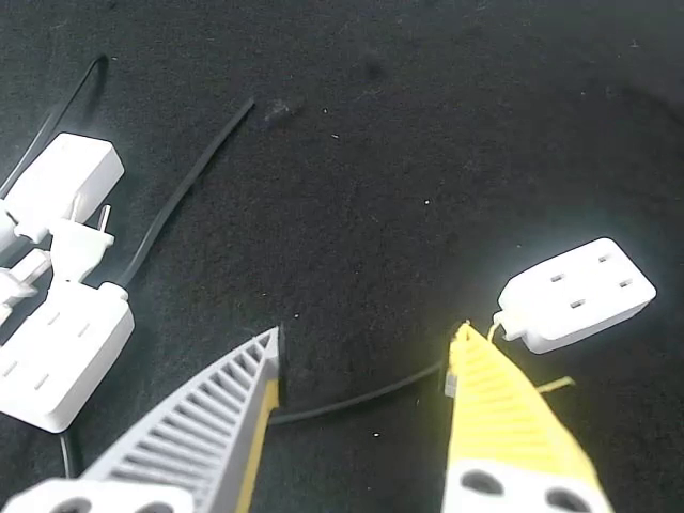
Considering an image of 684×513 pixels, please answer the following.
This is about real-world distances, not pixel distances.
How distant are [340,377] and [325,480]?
1.40 inches

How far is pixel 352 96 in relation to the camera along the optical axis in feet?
0.890

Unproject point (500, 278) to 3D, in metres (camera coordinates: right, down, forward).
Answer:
(0.072, 0.011, 0.205)

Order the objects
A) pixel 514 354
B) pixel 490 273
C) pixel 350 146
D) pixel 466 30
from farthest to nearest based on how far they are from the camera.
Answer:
pixel 466 30 → pixel 350 146 → pixel 490 273 → pixel 514 354

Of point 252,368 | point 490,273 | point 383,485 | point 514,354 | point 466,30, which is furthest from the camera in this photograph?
point 466,30

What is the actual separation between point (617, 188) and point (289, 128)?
0.163 meters

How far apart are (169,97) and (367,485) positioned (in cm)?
22.4

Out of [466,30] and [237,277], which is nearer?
[237,277]

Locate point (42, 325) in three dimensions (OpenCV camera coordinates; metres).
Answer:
(-0.102, 0.026, 0.174)

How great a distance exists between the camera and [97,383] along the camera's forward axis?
6.98 inches

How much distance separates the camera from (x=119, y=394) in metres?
0.183

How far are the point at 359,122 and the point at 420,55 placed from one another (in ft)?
0.223

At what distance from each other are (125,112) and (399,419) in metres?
0.215

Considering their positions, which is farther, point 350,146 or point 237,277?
point 350,146

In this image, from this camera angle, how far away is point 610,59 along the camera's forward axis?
28.1 cm

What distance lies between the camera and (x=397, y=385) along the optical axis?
0.594 feet

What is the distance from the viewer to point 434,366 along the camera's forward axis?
0.185 metres

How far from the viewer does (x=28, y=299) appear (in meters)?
0.200

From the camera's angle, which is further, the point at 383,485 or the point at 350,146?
the point at 350,146

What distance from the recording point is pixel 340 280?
207 mm

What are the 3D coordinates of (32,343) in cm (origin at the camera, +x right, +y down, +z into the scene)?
(-10.3, 3.2, 16.9)

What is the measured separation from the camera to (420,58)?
28.8 cm

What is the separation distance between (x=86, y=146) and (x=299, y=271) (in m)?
0.116
